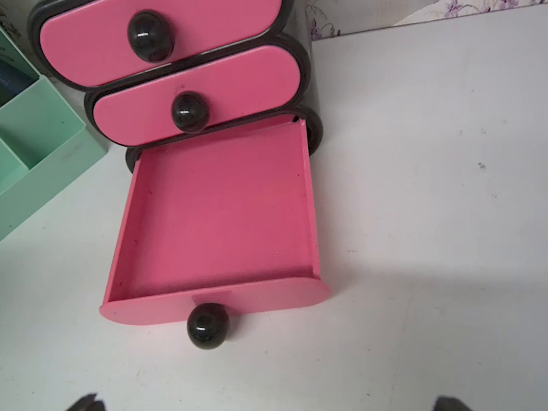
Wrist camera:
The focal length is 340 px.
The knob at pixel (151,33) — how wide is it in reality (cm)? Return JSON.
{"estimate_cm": 2.9}
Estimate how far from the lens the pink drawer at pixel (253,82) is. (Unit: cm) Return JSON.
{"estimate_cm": 26.9}
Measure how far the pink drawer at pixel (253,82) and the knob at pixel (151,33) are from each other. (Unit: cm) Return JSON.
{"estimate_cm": 8.1}
